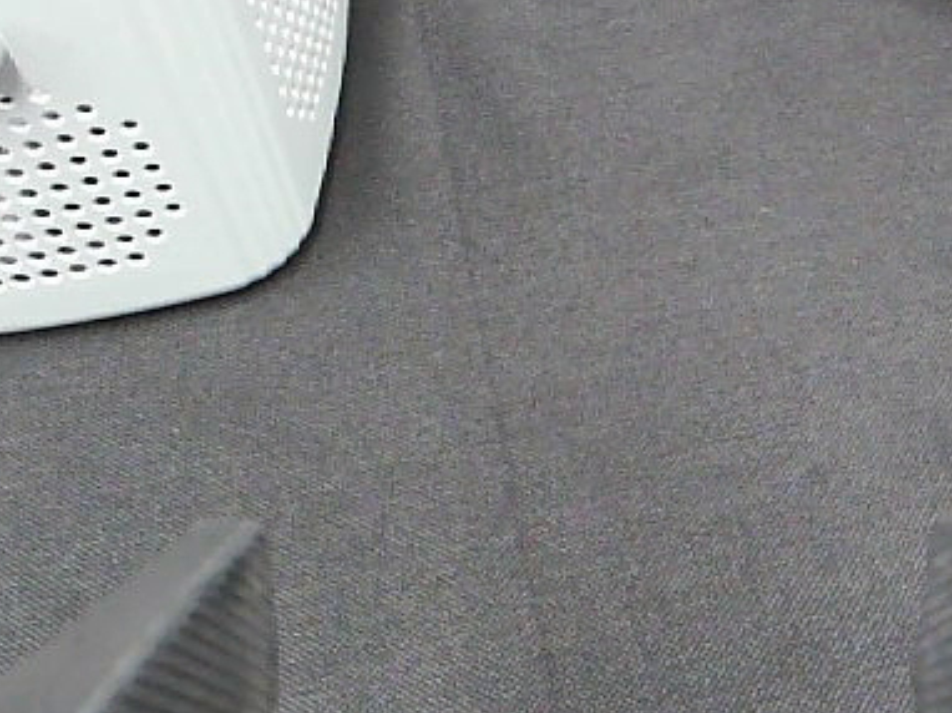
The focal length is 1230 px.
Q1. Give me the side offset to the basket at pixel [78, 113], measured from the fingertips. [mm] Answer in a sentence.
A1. Lining my fingers up with the basket takes a sideways move of 153 mm left.

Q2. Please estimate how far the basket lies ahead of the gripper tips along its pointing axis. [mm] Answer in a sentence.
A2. The basket lies ahead of the gripper tips, along the gripper axis, by 272 mm.

